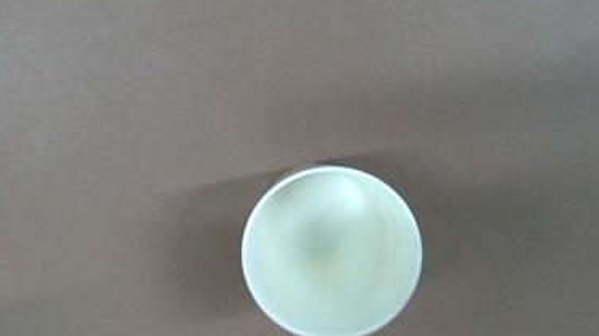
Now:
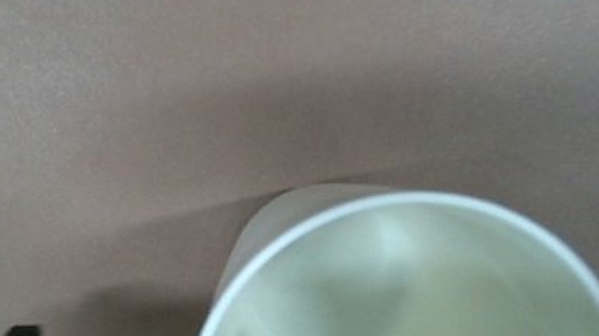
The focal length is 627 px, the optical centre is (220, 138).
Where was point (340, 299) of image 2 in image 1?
[325, 225]
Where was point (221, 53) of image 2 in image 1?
[262, 92]
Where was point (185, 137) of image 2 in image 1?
[243, 137]
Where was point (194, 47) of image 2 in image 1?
[248, 89]
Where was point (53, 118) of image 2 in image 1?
[172, 126]
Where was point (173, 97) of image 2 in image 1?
[236, 115]
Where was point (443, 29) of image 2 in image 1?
[383, 80]
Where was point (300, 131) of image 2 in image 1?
[304, 134]
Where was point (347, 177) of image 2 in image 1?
[329, 159]
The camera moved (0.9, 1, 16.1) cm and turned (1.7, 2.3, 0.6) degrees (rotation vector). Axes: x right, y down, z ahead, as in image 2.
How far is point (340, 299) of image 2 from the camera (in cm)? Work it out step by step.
In image 1: (325, 225)
Lens distortion: small
Without the rotation = (325, 225) rotated by (-1.7, -2.3, -0.6) degrees = (301, 242)
Shift in y = 242 - 299 = -57 px
Pixels from centre = 242 - 138 = 104 px
Depth = (focal length * move down - pixels from centre * move ahead) / shift = (627 * 1 - 104 * 16.1) / (-57) = (627 - 1674.4) / (-57) = -1047.4 / (-57) = 18.4 cm
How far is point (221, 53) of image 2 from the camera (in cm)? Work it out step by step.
In image 1: (262, 92)
Lens distortion: small
Without the rotation = (262, 92) rotated by (-1.7, -2.3, -0.6) degrees = (236, 110)
Shift in y = 110 - 53 = 57 px
Pixels from centre = 110 - 138 = -28 px
Depth = (focal length * move down - pixels from centre * move ahead) / shift = (627 * 1 - (-28) * 16.1) / 57 = (627 - (-450.8)) / 57 = 1077.8 / 57 = 18.9 cm
